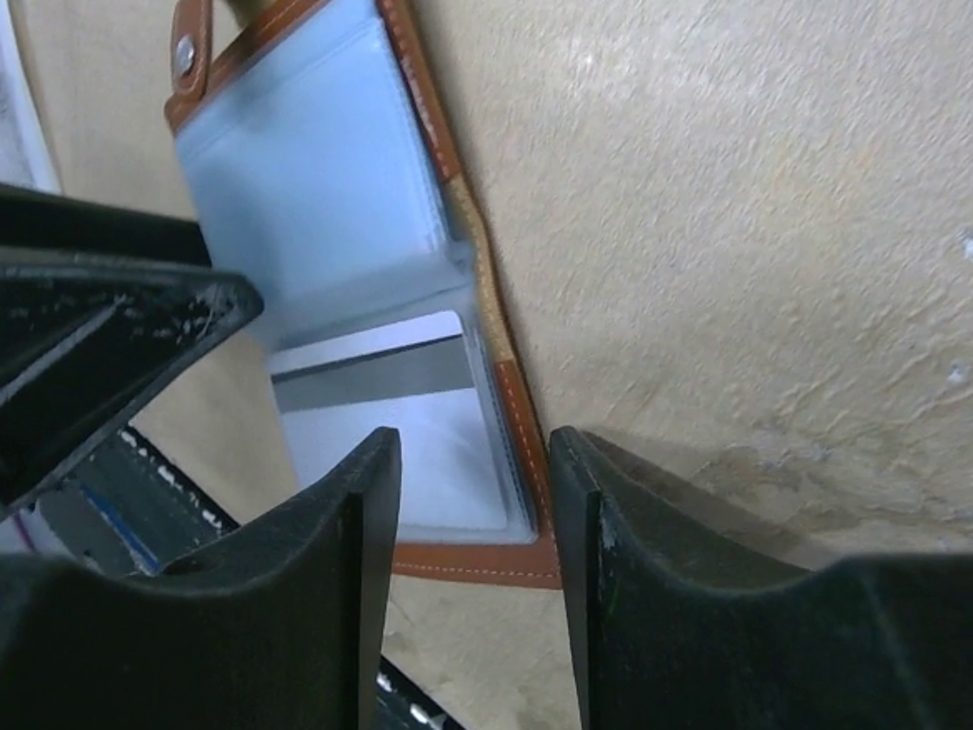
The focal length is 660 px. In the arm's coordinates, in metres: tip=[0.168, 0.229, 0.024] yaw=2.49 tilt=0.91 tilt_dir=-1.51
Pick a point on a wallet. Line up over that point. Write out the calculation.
Wallet: at (315, 145)
Where the gripper would land: (493, 432)
Error right in the picture ≈ -0.050 m
Error up in the picture ≈ 0.066 m
Picture right, in the arm's axes = (cos(yaw), sin(yaw)) = (cos(2.49), sin(2.49)) = (-0.795, 0.606)
Picture up, in the arm's axes = (-sin(yaw), cos(yaw)) = (-0.606, -0.795)
Move = error right · picture right + error up · picture up = -0.050 · (-0.795, 0.606) + 0.066 · (-0.606, -0.795) = (0.000, -0.083) m
New position = tip + move = (0.168, 0.229) + (0.000, -0.083) = (0.168, 0.146) m
Length of the move = √(0.000² + (-0.083)²) = 0.083 m
Lined up to begin with (within 0.02 m)? 0.083 ≥ 0.02, so no
